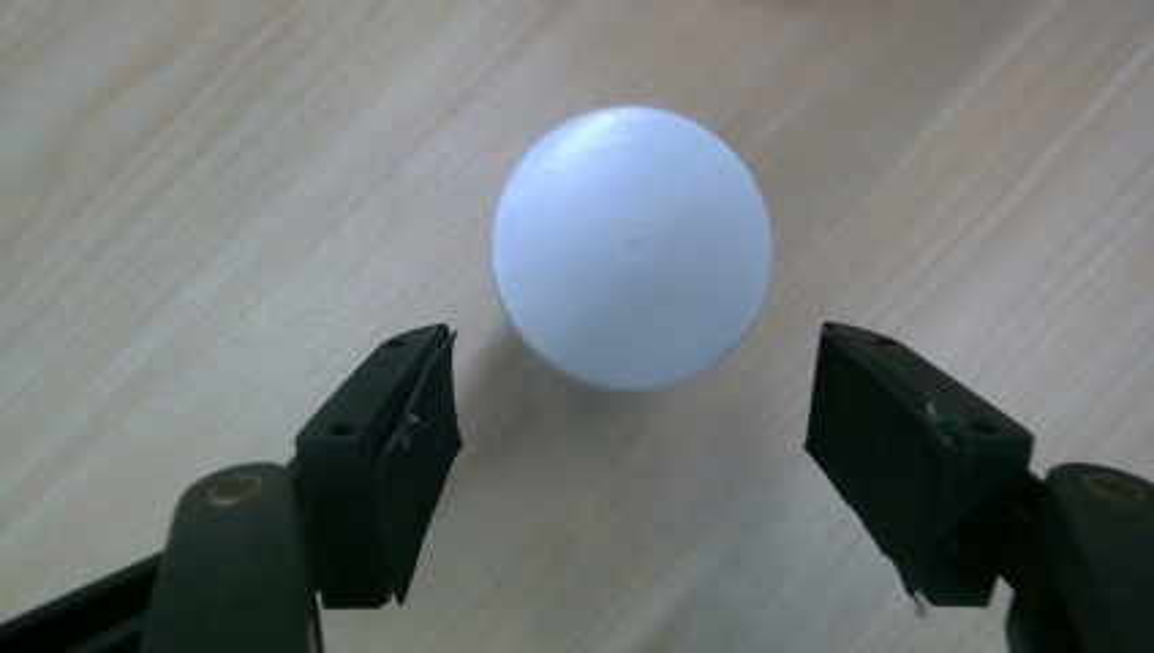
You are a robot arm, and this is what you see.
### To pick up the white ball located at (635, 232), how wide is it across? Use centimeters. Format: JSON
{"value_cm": 3.9}

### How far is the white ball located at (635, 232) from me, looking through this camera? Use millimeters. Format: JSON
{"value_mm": 83}

